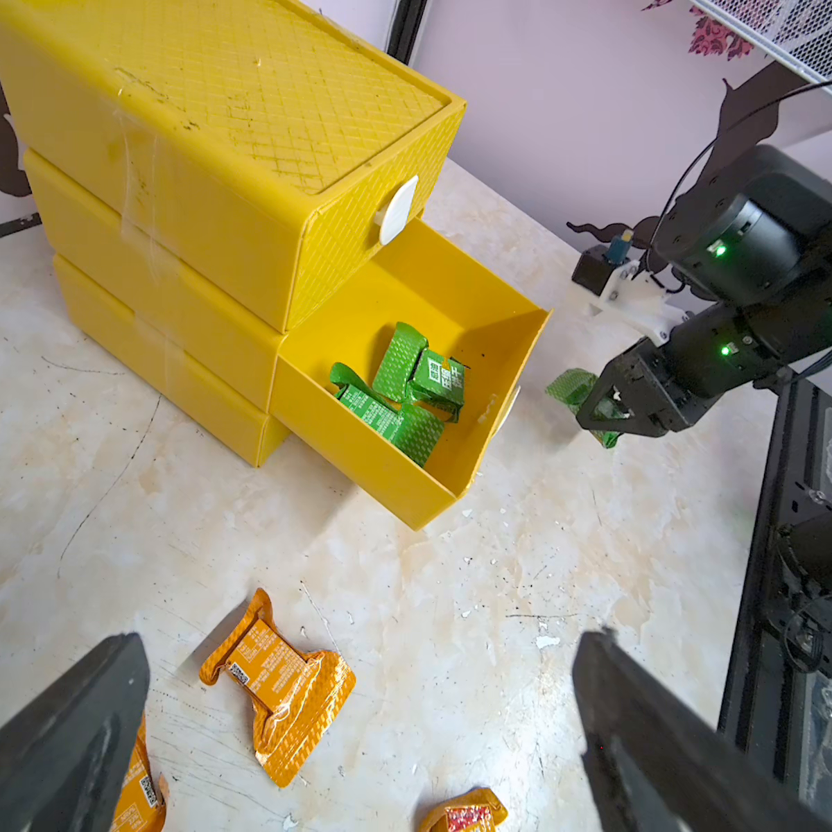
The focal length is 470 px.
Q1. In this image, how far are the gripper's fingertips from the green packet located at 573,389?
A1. roughly 16.8 inches

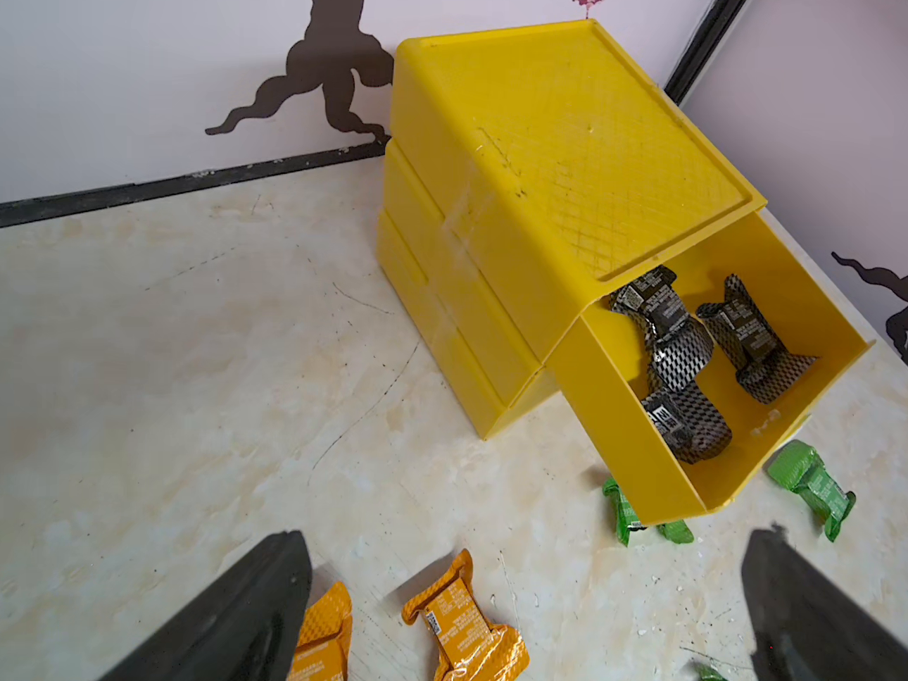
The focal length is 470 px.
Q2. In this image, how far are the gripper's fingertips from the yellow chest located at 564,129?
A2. roughly 10.3 inches

